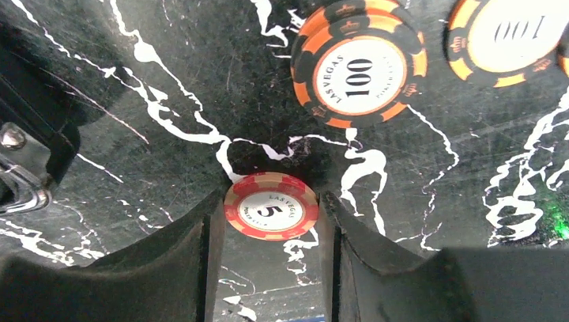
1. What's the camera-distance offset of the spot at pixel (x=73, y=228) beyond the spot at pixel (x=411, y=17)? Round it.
3 inches.
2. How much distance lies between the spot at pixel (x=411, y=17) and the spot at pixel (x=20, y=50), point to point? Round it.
5 inches.
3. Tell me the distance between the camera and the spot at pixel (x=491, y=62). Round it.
4 inches.
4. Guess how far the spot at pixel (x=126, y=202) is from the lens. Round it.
6 inches.
